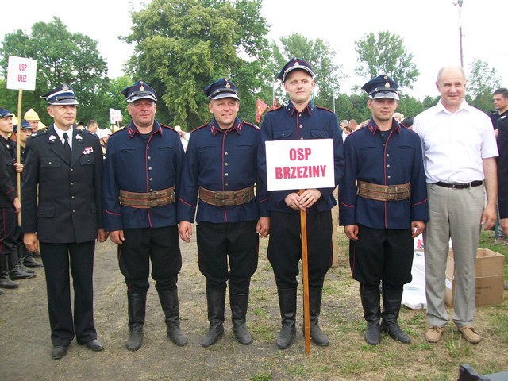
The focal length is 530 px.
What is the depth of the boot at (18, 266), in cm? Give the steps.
Edge pixels: (12, 246), (34, 277)
Physical span: about 39.4 cm
Span in the image = sqrt((34 - 12)^2 + (277 - 246)^2) = 38 px
Depth = focal length * physical span / span in the image = 530 * 39.4 / 38 = 549.5 cm
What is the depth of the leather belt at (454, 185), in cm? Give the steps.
Edge pixels: (432, 183), (483, 183)
Physical span: about 33.5 cm
Span in the image = 483 - 432 = 51 px
Depth = focal length * physical span / span in the image = 530 * 33.5 / 51 = 348.1 cm
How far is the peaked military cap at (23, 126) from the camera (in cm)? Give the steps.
Edge pixels: (13, 130), (32, 127)
Physical span: about 23.0 cm
Span in the image = sqrt((32 - 13)^2 + (130 - 127)^2) = 19 px
Depth = focal length * physical span / span in the image = 530 * 23.0 / 19 = 641.6 cm
